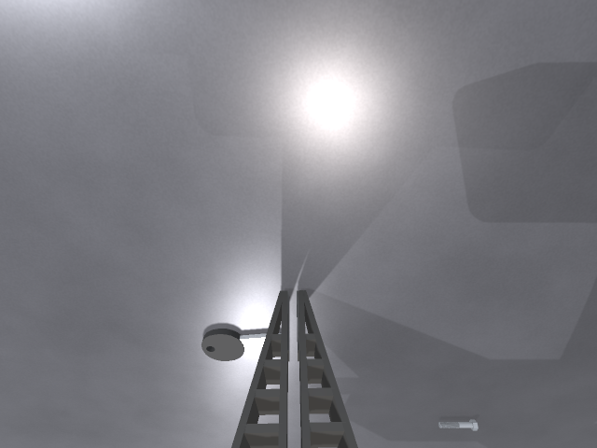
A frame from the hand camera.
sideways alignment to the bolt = 3.6 inches to the right.
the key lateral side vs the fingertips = Left.
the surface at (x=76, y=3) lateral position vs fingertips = 2.0 inches to the left.
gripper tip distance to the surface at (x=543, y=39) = 4.3 inches.
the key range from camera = 5.4 inches.
